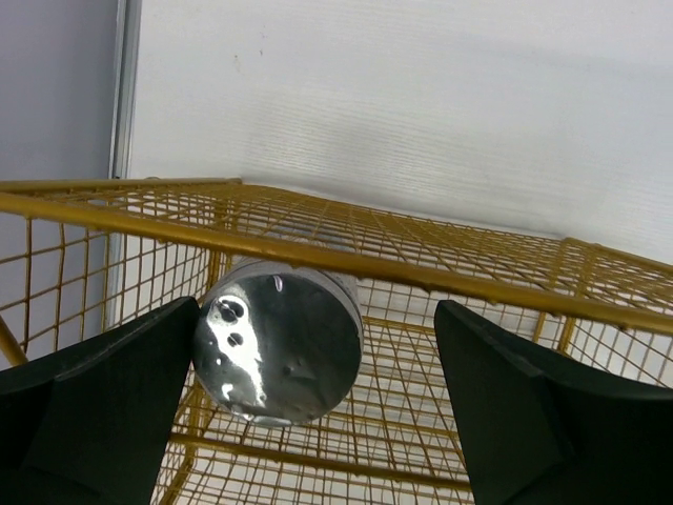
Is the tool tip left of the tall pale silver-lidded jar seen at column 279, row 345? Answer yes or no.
No
